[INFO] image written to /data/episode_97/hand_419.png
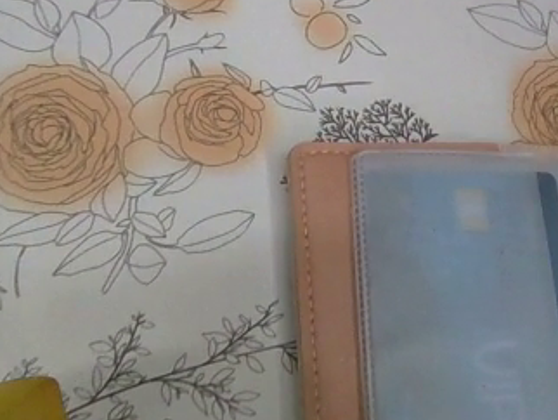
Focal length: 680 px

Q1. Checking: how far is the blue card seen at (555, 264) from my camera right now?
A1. Around 17.3 centimeters.

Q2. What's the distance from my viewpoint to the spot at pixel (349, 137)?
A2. Looks like 18.6 centimeters.

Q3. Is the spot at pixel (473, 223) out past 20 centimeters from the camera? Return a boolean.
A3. false

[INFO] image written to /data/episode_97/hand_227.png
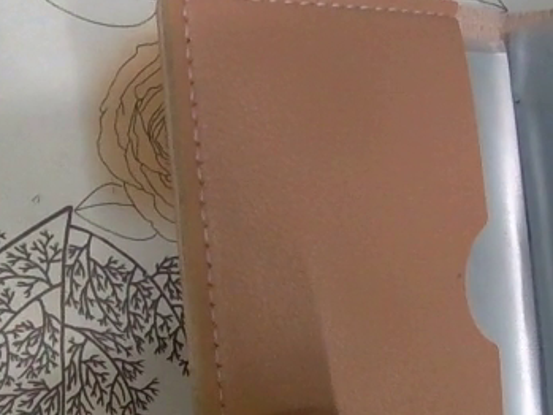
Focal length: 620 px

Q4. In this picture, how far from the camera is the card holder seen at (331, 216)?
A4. It's 10.3 centimeters away.

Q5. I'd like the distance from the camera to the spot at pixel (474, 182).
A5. Somewhere near 11.5 centimeters.

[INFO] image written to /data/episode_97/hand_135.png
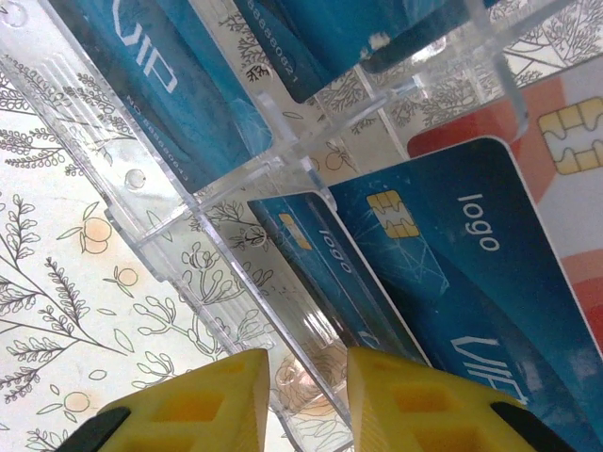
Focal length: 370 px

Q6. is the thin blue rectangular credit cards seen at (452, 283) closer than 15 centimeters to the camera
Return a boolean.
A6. true

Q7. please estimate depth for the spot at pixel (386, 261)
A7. About 8.4 centimeters.

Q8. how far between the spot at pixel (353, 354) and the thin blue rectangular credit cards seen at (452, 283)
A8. approx 2.9 centimeters

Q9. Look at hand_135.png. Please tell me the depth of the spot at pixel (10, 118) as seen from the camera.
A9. About 12.1 centimeters from the camera.

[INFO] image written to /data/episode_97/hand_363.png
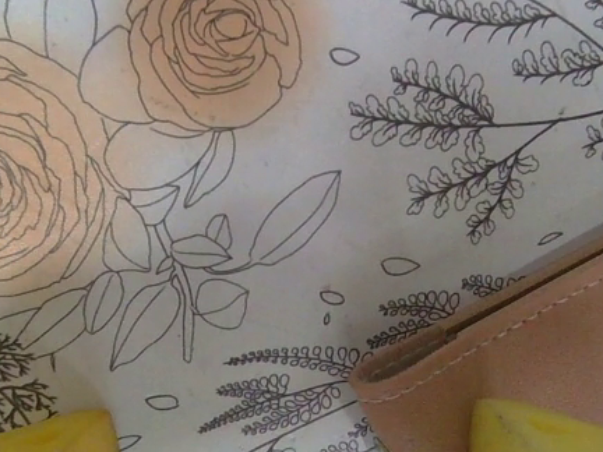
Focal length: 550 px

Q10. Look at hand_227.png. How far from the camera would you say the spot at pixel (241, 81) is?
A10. Roughly 9.7 centimeters from the viewpoint.

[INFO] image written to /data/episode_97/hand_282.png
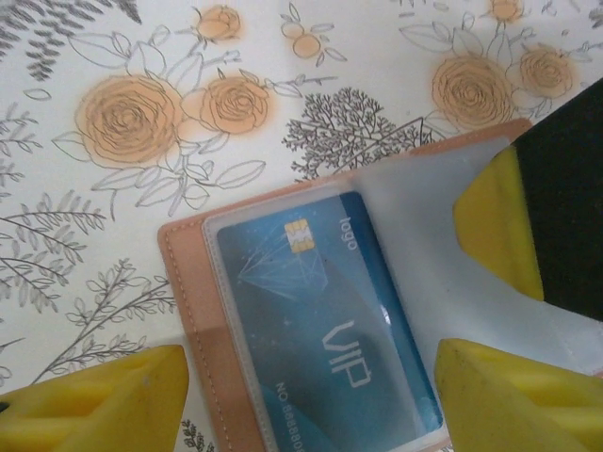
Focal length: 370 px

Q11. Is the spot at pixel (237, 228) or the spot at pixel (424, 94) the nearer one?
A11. The spot at pixel (237, 228) sits closer.

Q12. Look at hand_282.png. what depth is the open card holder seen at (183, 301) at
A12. 12.9 centimeters or so.

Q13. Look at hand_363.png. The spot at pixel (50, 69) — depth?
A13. Maybe 7.9 centimeters.

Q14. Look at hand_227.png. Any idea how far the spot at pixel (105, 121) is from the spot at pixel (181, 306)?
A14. Estimated: 3.9 centimeters.

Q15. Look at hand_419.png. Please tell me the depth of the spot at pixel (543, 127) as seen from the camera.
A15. It's about 19.4 centimeters away.

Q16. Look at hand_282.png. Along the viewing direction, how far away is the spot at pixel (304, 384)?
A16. It's roughly 12.6 centimeters from the lens.

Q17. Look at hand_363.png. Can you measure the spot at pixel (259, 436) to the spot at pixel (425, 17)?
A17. Around 7.8 centimeters, point to point.

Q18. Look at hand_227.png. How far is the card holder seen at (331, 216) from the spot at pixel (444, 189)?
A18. Roughly 2.3 centimeters.

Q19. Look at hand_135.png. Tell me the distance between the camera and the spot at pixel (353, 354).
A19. The depth is 8.6 centimeters.

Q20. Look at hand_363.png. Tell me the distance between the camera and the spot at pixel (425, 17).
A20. Around 8.9 centimeters.

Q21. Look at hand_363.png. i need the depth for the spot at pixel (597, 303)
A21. I'd estimate 9.3 centimeters.

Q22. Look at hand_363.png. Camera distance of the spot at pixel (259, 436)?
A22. Its depth is about 9.9 centimeters.

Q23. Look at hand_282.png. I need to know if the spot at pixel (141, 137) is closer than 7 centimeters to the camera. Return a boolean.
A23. false

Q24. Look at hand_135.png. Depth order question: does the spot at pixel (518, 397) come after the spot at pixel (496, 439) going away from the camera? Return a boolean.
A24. true

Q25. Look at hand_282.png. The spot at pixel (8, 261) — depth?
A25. Roughly 12.6 centimeters from the viewpoint.

